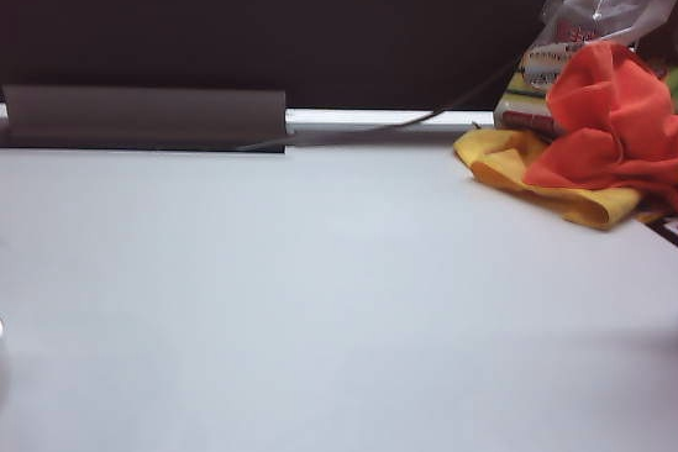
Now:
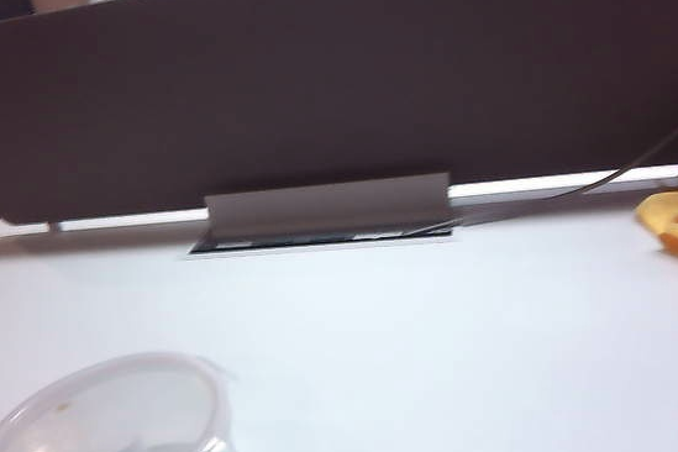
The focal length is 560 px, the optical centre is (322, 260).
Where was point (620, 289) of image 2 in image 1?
[434, 205]
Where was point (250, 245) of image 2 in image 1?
[56, 145]
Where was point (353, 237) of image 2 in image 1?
[180, 147]
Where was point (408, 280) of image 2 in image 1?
[234, 188]
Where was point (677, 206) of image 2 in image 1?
[488, 141]
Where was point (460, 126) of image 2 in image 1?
[299, 45]
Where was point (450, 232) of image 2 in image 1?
[282, 151]
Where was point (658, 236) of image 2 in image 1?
[471, 166]
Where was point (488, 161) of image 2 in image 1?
[325, 87]
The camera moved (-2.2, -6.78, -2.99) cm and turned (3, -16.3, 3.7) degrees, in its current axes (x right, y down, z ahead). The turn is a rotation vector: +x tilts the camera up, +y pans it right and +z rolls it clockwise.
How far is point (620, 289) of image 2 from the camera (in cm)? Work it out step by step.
Same point in image 1: (434, 205)
Lens distortion: small
With the camera's turn undone = (434, 205) rotated by (-3, 16.3, -3.7) degrees = (610, 217)
Parallax in y = 217 - 289 = -72 px
Pixels from centre = 217 - 260 = -43 px
Depth = (focal length × move down - pixels from centre × move ahead) / parallax = (560 × (-6.78) - (-43) × (-2.99)) / (-72) = (-3796.8 - 128.57) / (-72) = -3925.37 / (-72) = 54.5 cm
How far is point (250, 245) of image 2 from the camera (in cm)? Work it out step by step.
Same point in image 1: (56, 145)
Lens distortion: small
With the camera's turn undone = (56, 145) rotated by (-3, 16.3, -3.7) degrees = (228, 195)
Parallax in y = 195 - 245 = -50 px
Pixels from centre = 195 - 260 = -65 px
Depth = (focal length × move down - pixels from centre × move ahead) / parallax = (560 × (-6.78) - (-65) × (-2.99)) / (-50) = (-3796.8 - 194.35) / (-50) = -3991.15 / (-50) = 79.8 cm
